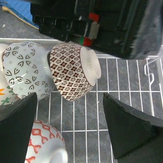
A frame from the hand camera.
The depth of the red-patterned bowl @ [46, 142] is 19 cm.
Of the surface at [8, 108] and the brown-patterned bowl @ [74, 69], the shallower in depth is the surface at [8, 108].
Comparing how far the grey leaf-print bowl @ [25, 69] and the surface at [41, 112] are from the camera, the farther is the surface at [41, 112].
